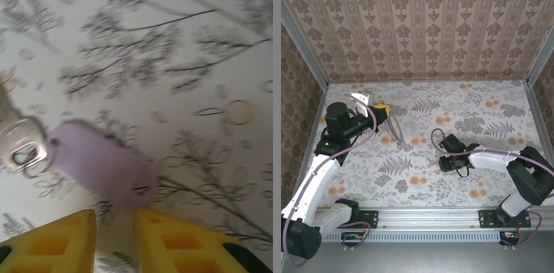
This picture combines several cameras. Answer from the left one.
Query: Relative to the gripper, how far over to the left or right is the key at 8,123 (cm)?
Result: left: 4.7
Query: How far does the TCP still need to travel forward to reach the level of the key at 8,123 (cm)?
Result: 2.5
